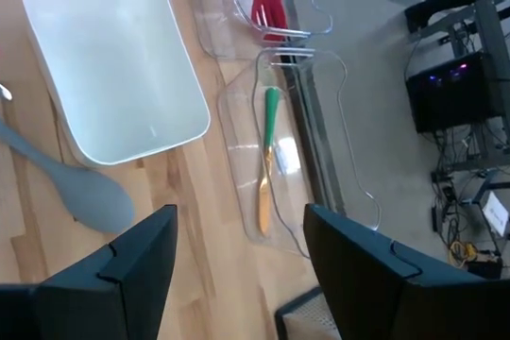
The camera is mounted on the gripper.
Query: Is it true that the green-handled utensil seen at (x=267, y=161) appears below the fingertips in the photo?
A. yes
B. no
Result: B. no
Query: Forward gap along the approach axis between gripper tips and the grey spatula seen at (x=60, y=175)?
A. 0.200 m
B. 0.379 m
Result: A. 0.200 m
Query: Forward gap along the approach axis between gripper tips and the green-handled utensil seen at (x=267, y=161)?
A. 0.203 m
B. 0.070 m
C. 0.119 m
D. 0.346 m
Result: D. 0.346 m
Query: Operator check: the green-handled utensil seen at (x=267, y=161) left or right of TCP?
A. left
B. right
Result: B. right
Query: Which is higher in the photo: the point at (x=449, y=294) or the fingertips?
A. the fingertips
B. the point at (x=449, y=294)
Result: A. the fingertips
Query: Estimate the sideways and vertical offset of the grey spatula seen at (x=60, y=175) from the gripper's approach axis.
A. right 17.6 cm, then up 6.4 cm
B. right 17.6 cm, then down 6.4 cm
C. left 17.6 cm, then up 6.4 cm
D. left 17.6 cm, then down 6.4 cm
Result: D. left 17.6 cm, then down 6.4 cm
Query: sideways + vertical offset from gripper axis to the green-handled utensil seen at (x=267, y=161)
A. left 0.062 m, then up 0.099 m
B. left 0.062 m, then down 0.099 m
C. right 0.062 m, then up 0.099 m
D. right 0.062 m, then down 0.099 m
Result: D. right 0.062 m, then down 0.099 m
